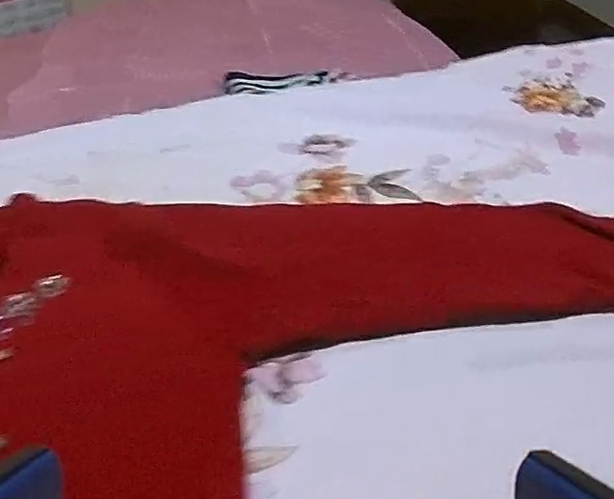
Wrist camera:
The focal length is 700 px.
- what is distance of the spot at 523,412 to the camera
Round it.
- 34 centimetres
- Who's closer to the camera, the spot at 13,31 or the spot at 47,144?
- the spot at 47,144
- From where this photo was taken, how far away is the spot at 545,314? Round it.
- 39 centimetres
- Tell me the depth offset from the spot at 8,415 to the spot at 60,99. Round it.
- 103 centimetres
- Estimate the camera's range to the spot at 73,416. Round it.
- 35 centimetres
